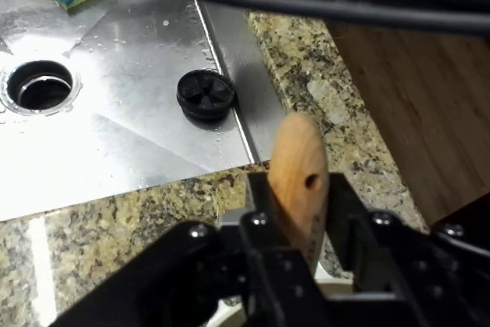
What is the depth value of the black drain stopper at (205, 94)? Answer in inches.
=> 24.5 inches
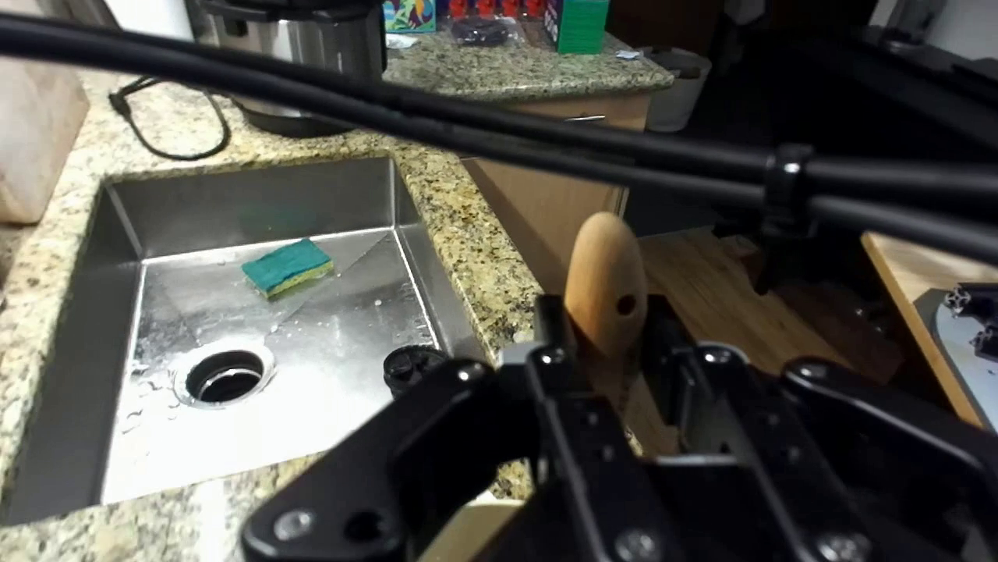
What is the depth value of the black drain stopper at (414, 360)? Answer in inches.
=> 28.6 inches
